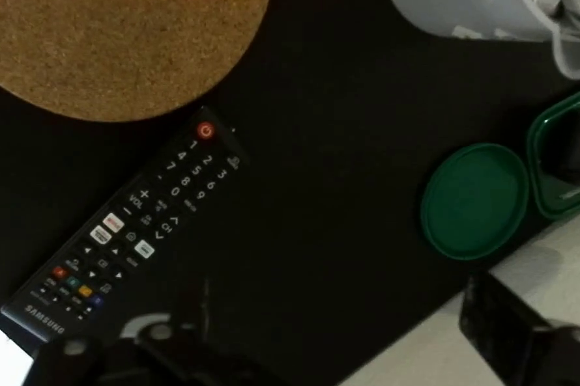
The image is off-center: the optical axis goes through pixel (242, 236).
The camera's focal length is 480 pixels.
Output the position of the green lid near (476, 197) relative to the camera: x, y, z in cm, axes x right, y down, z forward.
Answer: (16.7, -2.8, 34.4)
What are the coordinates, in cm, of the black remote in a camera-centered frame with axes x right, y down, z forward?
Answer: (-7.4, 0.4, 27.8)
